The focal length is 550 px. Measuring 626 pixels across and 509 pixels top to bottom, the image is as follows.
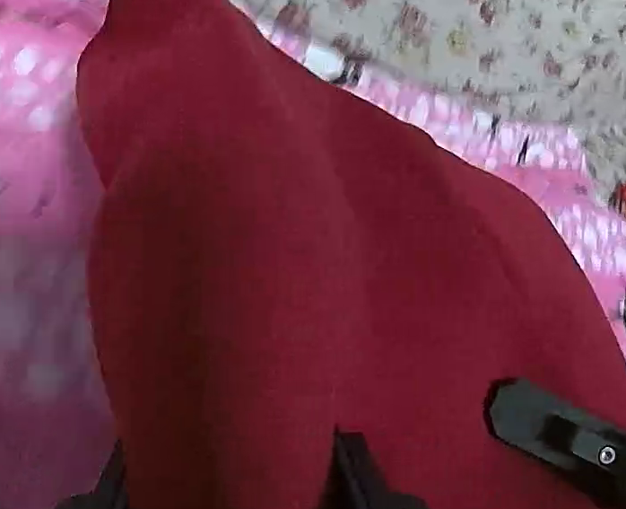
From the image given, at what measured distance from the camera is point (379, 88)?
1.326 feet

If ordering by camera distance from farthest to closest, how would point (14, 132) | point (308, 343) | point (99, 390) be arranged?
point (14, 132)
point (99, 390)
point (308, 343)

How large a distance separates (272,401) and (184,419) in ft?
0.057

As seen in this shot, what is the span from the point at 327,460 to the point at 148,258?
0.189ft

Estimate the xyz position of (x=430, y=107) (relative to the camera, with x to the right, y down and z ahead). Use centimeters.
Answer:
(9.9, -12.3, 44.6)

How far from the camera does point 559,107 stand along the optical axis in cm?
54.6

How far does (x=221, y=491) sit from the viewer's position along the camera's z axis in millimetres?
95

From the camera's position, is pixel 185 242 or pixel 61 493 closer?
pixel 185 242

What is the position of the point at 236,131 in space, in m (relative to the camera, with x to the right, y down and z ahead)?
(-0.018, -0.030, 0.130)

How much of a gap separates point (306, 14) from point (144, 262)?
29.5 centimetres

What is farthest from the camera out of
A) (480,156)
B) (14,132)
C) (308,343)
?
(480,156)

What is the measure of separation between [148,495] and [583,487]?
125 millimetres

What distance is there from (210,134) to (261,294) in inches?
1.68

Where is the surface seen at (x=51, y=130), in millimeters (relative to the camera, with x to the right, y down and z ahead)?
(-128, -64, 248)

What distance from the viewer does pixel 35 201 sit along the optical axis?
218mm

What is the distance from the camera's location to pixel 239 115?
0.134 m

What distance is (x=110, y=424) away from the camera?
0.589 feet

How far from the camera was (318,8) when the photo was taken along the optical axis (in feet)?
1.192

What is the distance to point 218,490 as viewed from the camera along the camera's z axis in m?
0.095

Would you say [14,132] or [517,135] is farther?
[517,135]

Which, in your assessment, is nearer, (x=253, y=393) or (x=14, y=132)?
(x=253, y=393)

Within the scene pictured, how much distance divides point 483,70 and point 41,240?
0.414 meters

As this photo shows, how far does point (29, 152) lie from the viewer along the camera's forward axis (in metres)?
0.233
